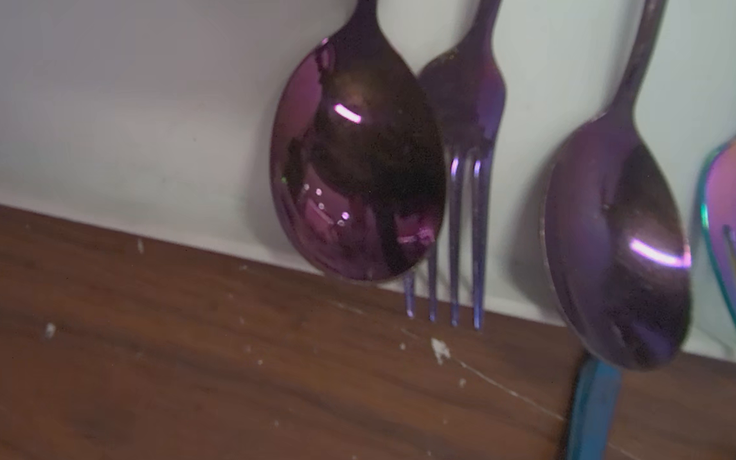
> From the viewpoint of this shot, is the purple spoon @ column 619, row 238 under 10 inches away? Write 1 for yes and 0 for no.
1
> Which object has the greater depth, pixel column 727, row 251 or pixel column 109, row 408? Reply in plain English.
Farther: pixel column 727, row 251
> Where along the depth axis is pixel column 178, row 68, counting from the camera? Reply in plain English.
About 3.7 inches from the camera.
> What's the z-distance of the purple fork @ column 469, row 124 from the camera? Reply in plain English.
The camera is 4.3 inches from the purple fork @ column 469, row 124.
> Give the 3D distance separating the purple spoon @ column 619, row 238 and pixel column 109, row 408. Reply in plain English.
approx 5.0 inches
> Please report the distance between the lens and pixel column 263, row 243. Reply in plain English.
Estimated at 3.9 inches.
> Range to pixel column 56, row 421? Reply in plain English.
4.0 inches.
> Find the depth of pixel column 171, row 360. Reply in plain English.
Roughly 4.2 inches.
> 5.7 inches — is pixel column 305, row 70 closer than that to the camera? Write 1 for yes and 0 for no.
1
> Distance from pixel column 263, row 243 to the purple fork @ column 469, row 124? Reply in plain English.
Around 2.2 inches.
